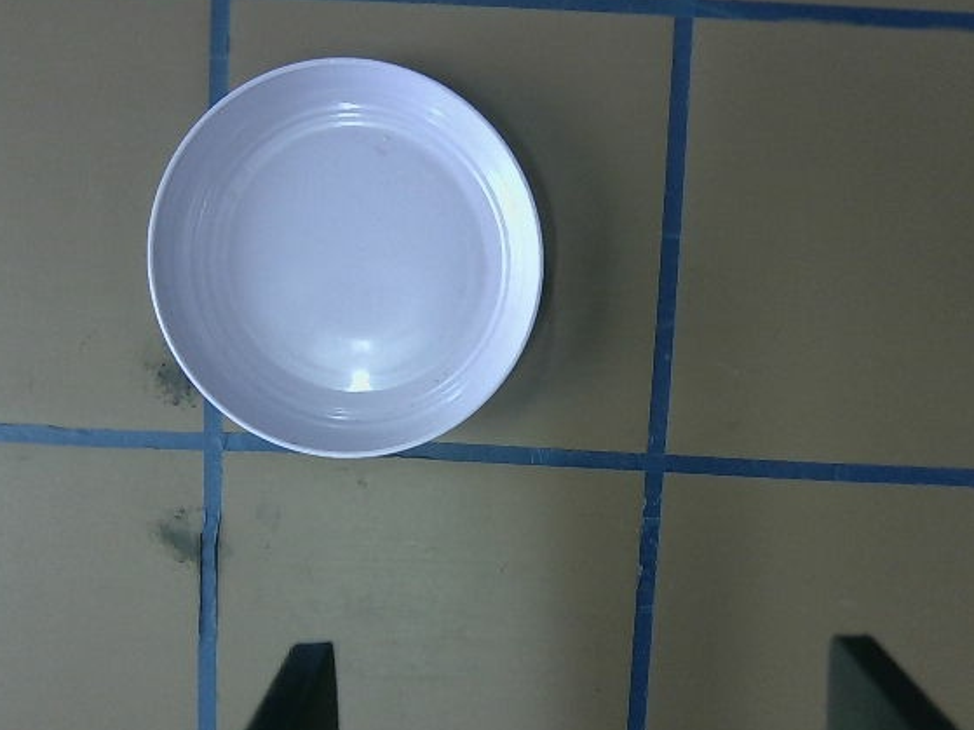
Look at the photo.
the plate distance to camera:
42.5 cm
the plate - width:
19.8 cm
